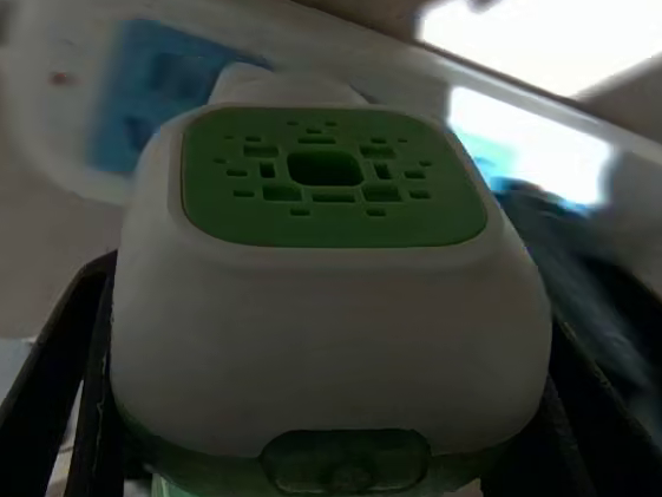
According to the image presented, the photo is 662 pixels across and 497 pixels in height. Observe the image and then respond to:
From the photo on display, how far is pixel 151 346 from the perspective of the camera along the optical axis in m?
0.084

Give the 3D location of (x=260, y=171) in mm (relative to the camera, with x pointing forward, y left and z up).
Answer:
(99, 9, 10)

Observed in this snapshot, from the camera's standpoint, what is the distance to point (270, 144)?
10.2 centimetres

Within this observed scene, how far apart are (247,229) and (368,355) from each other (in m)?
0.019

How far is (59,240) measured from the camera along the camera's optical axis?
0.649ft

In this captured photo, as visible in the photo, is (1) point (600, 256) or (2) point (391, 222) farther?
(1) point (600, 256)

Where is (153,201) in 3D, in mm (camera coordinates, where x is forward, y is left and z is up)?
(92, 22, 6)

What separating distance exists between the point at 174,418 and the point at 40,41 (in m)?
0.113

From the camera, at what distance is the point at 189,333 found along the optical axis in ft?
0.269

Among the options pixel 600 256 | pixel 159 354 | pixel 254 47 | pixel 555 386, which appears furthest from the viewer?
pixel 600 256

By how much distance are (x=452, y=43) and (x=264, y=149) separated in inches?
4.21

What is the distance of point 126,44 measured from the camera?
6.57 inches

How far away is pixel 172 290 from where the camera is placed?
0.274 feet

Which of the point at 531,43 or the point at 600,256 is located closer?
the point at 531,43

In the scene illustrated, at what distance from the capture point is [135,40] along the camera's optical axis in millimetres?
167

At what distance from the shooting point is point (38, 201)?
191mm

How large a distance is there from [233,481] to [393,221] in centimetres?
3.6

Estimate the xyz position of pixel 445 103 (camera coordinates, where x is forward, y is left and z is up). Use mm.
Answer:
(200, -28, 36)

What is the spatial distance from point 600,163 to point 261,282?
6.41 inches

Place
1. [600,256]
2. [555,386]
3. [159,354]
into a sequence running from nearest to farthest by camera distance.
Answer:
[159,354], [555,386], [600,256]

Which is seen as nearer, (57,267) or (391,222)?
(391,222)

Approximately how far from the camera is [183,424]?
0.084 m
